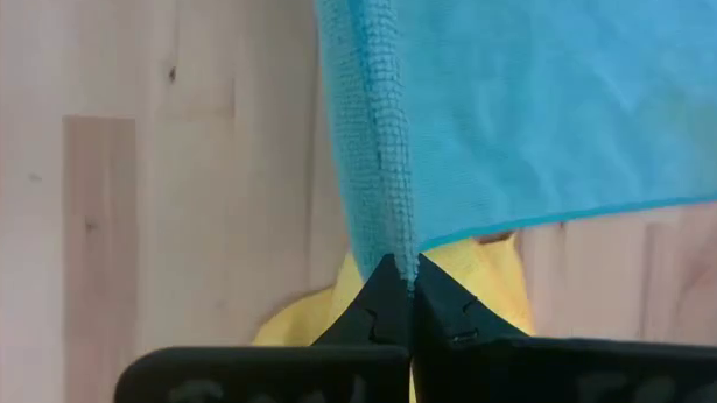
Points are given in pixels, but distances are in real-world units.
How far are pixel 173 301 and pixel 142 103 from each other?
108mm

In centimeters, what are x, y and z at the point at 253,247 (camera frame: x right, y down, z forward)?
(-5.8, 2.5, 20.8)

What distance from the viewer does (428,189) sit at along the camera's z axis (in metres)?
0.20

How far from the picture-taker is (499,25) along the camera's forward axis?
0.20m

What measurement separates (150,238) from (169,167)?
4.0 cm

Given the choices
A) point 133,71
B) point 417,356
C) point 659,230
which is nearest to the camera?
point 417,356

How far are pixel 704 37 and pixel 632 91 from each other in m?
0.05

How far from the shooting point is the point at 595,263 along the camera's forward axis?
0.22m

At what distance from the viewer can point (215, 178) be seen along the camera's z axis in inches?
8.05

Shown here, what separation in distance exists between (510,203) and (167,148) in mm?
188

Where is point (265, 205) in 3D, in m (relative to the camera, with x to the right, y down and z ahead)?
(-0.051, 0.002, 0.207)

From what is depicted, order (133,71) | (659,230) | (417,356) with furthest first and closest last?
1. (659,230)
2. (133,71)
3. (417,356)

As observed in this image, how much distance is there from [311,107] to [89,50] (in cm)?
11.9

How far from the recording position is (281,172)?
0.21 metres

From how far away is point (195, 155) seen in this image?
20.3 centimetres

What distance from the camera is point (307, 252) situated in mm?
210

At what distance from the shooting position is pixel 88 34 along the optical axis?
19.5cm

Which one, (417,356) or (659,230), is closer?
(417,356)

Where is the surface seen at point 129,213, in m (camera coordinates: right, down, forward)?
(-0.123, 0.007, 0.203)

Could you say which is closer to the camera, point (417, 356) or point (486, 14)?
point (417, 356)

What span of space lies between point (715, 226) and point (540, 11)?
16.8 cm

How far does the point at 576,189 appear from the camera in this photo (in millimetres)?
211

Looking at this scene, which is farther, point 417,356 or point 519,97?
point 519,97
